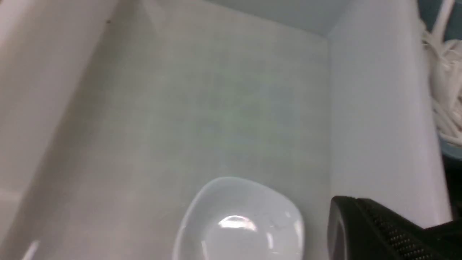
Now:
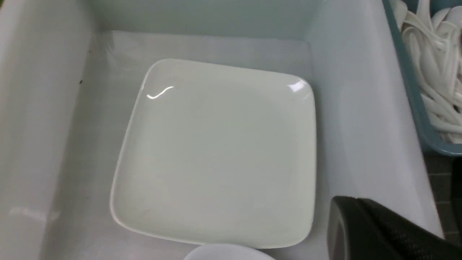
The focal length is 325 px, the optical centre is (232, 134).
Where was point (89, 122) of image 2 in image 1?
[109, 62]
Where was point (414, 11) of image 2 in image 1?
[430, 31]
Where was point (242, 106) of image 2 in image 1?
[260, 81]
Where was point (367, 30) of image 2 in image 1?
[399, 26]
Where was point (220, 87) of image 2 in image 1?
[242, 59]
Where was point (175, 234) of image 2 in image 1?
[179, 184]
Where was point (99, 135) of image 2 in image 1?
[117, 76]
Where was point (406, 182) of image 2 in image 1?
[422, 159]
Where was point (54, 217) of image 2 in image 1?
[59, 142]
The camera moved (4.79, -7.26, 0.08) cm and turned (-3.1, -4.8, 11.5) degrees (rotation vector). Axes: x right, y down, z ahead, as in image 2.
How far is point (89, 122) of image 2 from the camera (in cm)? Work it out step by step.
Match in image 1: (109, 62)
Lens distortion: small
Corrected for the turn = (109, 62) rotated by (3.1, 4.8, -11.5) degrees = (125, 69)
Disparity in y = 69 - 122 = -53 px
Pixels from centre = 69 - 134 = -65 px
Depth = (focal length * move down - pixels from centre * move ahead) / disparity = (325 * (-7.26) - (-65) * 0.08) / (-53) = (-2359.5 - (-5.2)) / (-53) = -2354.3 / (-53) = 44.4 cm
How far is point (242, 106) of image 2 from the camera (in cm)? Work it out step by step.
Match in image 1: (260, 81)
Lens distortion: small
Corrected for the turn = (260, 81) rotated by (3.1, 4.8, -11.5) degrees = (275, 55)
Disparity in y = 55 - 106 = -51 px
Pixels from centre = 55 - 134 = -79 px
Depth = (focal length * move down - pixels from centre * move ahead) / disparity = (325 * (-7.26) - (-79) * 0.08) / (-51) = (-2359.5 - (-6.32)) / (-51) = -2353.18 / (-51) = 46.1 cm
